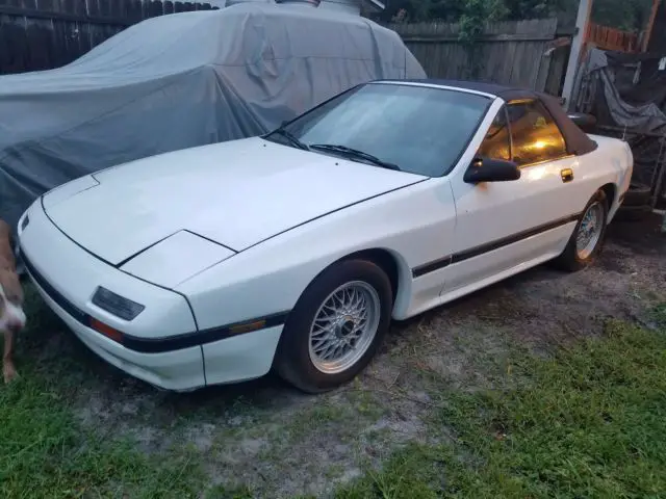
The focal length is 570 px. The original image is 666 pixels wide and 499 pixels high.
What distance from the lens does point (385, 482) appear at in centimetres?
239

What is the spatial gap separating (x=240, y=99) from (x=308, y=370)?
3.03 metres

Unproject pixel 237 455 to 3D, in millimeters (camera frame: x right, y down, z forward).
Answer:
(-418, 907, 2518)

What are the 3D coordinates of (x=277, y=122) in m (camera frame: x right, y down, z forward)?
(-0.52, -1.19, 5.36)

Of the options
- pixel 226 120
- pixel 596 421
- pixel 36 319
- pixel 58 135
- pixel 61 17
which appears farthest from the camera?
pixel 61 17

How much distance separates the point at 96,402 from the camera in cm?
278

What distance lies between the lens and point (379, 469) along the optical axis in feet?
8.18

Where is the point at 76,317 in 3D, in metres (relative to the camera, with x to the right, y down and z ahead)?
(-1.14, 0.30, 2.54)

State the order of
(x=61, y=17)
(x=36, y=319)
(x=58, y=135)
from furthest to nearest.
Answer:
(x=61, y=17)
(x=58, y=135)
(x=36, y=319)

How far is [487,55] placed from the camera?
9.36 m

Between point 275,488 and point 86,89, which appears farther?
point 86,89

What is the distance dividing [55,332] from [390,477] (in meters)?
2.11

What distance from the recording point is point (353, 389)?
3.05m

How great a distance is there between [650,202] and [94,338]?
6.68 m

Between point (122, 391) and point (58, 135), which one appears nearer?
point (122, 391)

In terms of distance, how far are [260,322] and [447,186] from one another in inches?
56.0

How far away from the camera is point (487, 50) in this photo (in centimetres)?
934

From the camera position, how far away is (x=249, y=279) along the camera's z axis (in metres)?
2.43

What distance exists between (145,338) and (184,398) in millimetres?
671

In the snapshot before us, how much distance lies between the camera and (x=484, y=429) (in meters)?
2.79

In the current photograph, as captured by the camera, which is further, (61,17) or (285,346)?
(61,17)

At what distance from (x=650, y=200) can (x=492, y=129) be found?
4.35 metres

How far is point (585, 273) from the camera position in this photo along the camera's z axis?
4.92m
